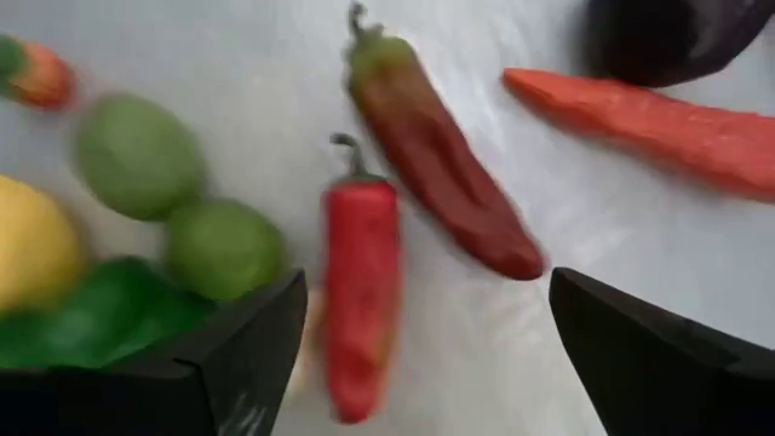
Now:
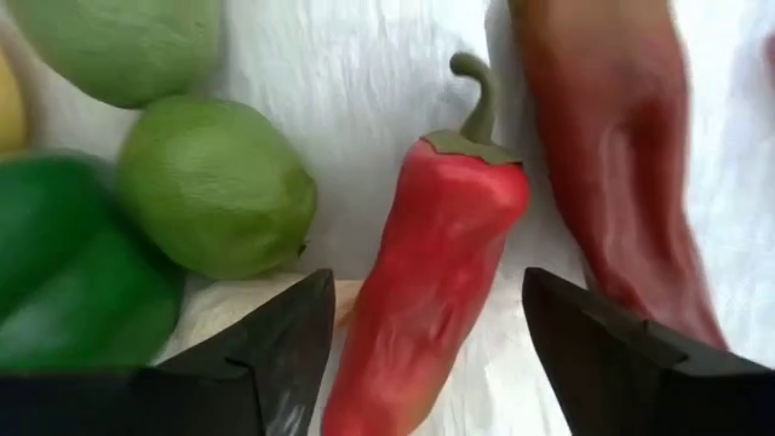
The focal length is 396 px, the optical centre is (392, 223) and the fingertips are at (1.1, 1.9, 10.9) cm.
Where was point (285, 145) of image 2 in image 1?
[252, 213]
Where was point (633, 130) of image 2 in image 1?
[434, 145]
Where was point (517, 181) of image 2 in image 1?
[385, 189]
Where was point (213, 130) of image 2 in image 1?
[210, 216]
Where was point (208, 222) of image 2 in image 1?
[220, 268]
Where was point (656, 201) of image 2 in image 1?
[460, 175]
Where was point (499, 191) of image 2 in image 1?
[377, 197]
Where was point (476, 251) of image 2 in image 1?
[377, 232]
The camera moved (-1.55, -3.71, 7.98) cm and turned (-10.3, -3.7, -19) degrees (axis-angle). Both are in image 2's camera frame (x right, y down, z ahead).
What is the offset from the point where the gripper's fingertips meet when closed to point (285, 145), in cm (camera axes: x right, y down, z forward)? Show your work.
In image 1: (252, 213)
Lens distortion: small
Corrected for the turn = (252, 213) rotated by (10.3, 3.7, 19) degrees = (299, 101)
Disparity in y = 101 - 145 = -44 px
Pixels from centre = 101 - 223 = -122 px
Depth = (focal length * move down - pixels from centre * move ahead) / disparity = (396 * (-3.71) - (-122) * 7.98) / (-44) = (-1469.16 - (-973.56)) / (-44) = -495.6 / (-44) = 11.3 cm
Right of the camera = (x - centre x) * depth / focal length = (285 - 392) * 11.3 / 396 = -3.1 cm
Down from the camera = (y - centre y) * depth / focal length = (145 - 223) * 11.3 / 396 = -2.2 cm
From the fingertips = (right, down, depth) - fingertips = (-3.1, -2.2, 11.3) - (1.1, 1.9, 10.9) = (-4.2, -4.1, 0.4) cm
If I closed now, would that point be between the fingertips? no
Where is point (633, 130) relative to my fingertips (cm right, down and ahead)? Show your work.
In image 1: (434, 145)
Lens distortion: small
Corrected for the turn = (434, 145) rotated by (10.3, 3.7, 19) degrees = (499, 91)
Disparity in x = 499 - 633 = -134 px
Pixels from centre = 499 - 392 = 107 px
Depth = (focal length * move right - pixels from centre * move ahead) / disparity = (396 * (-1.55) - 107 * 7.98) / (-134) = (-613.8 - 853.86) / (-134) = -1467.66 / (-134) = 11.0 cm
Right of the camera = (x - centre x) * depth / focal length = (633 - 392) * 11.0 / 396 = 6.7 cm
Down from the camera = (y - centre y) * depth / focal length = (130 - 223) * 11.0 / 396 = -2.6 cm
From the fingertips = (right, down, depth) - fingertips = (6.7, -2.6, 11.0) - (1.1, 1.9, 10.9) = (5.6, -4.5, 0.1) cm
If I closed now, would that point be between the fingertips? no
